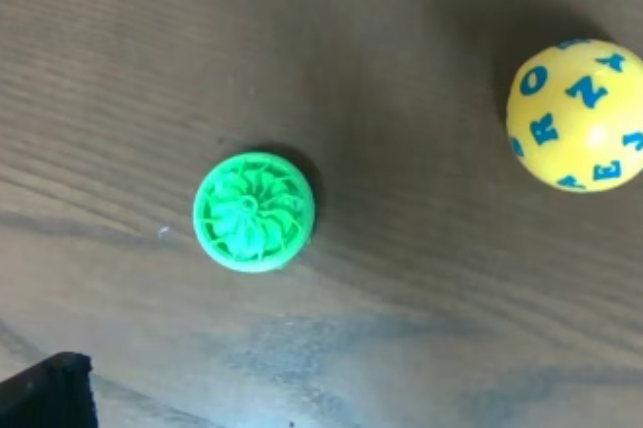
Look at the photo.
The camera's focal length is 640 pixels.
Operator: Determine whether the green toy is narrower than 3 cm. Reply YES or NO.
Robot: NO
